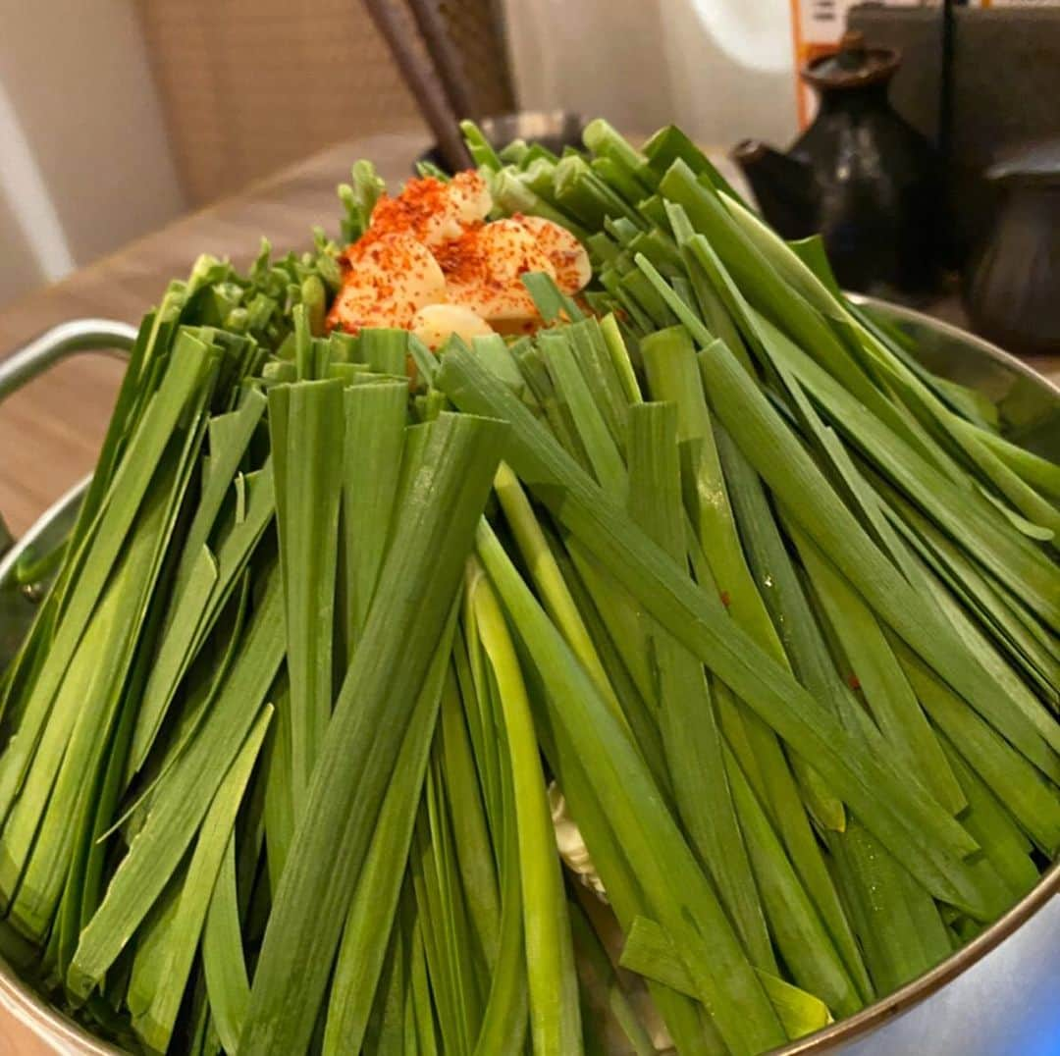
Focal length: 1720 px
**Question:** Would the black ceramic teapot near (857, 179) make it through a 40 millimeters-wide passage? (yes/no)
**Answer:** No.

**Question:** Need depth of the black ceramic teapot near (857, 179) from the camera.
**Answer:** 68.8 centimeters.

